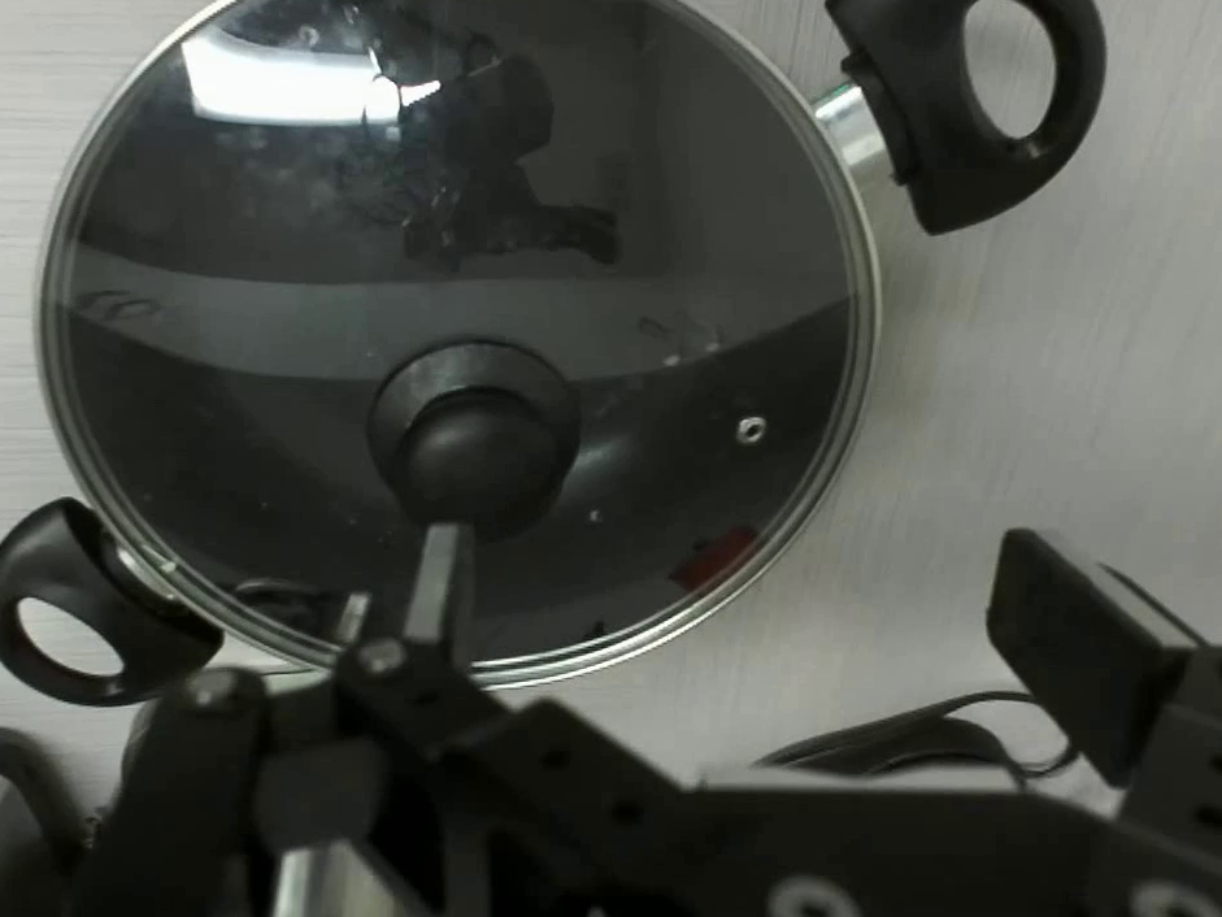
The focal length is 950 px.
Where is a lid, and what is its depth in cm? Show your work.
Location: (460, 305)
Edges: (38, 321), (874, 340)
Size in the image = √((874 - 38)² + (340 - 321)²) = 836 px
True size ≈ 23.4 cm
Depth = focal length · true size / size in the image = 950 · 23.4 / 836 = 26.6 cm
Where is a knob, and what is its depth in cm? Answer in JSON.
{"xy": [477, 457], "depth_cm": 23.8}
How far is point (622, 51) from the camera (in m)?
0.237
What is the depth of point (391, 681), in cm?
11.2
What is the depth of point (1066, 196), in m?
0.370
